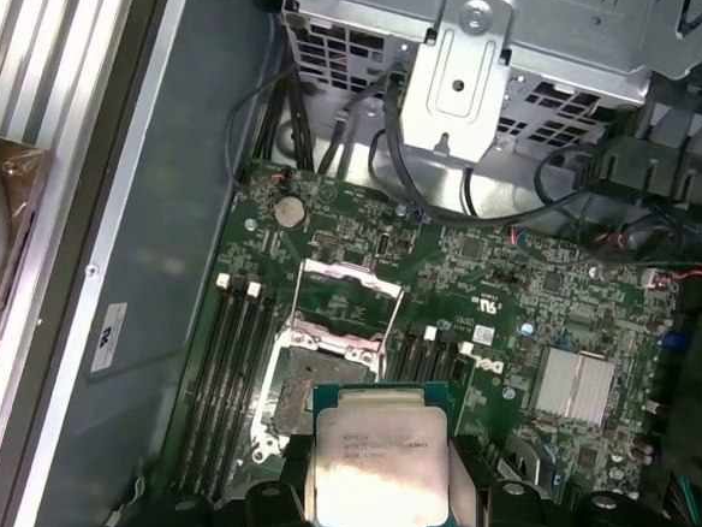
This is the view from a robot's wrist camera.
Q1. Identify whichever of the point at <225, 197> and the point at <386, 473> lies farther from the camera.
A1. The point at <225, 197>

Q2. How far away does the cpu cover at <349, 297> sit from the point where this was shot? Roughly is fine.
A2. 32 cm

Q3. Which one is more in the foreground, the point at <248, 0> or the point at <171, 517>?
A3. The point at <171, 517>

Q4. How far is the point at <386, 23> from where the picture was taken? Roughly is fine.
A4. 24 cm

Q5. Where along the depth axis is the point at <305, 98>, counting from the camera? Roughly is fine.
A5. 34 cm

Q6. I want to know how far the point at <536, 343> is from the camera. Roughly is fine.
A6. 31 cm

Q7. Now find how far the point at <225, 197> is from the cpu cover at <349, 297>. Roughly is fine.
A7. 10 cm

